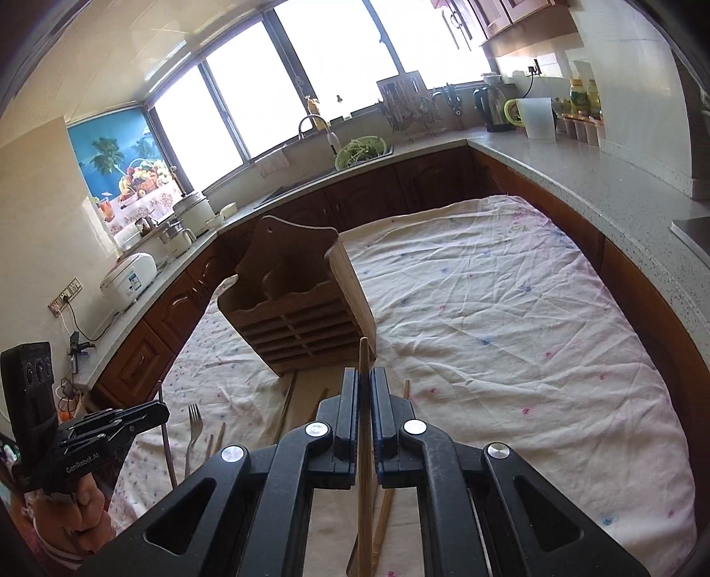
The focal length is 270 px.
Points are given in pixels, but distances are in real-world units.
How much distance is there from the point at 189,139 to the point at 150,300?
1.691 meters

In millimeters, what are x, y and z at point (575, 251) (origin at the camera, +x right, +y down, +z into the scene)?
(323, -79, 311)

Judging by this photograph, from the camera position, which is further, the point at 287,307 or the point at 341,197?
the point at 341,197

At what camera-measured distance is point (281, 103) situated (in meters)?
1.552

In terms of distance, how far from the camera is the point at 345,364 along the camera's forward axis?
13.07 inches

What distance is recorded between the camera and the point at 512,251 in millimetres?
370

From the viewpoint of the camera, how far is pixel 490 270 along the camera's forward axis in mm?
359

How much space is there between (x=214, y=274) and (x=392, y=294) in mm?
1322

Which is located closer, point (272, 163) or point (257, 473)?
point (257, 473)

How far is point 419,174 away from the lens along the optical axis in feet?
3.718

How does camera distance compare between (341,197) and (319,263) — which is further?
(341,197)

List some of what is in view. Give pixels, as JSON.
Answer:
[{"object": "long bamboo chopstick", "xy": [364, 355]}]

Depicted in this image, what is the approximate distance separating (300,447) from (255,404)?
30.1cm

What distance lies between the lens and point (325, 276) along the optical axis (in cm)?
32.1

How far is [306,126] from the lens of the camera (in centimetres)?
153.3

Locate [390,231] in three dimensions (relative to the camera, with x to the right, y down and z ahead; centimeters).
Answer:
(6.1, -14.9, 54.3)

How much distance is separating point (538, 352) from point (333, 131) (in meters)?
1.750

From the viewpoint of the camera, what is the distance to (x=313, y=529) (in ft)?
0.596
